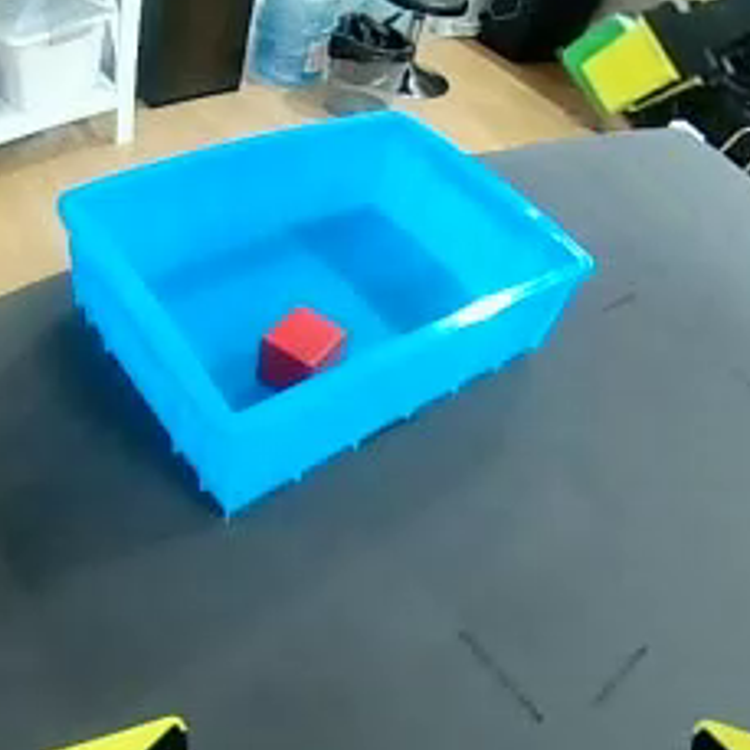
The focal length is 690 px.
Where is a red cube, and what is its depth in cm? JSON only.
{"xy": [302, 342], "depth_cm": 31.1}
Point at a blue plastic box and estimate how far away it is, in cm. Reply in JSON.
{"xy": [342, 427], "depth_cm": 29.8}
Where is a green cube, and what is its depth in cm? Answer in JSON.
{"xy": [584, 54], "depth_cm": 21.8}
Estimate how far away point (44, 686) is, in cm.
22.1
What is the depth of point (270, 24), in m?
1.767
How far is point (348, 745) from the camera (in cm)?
24.7
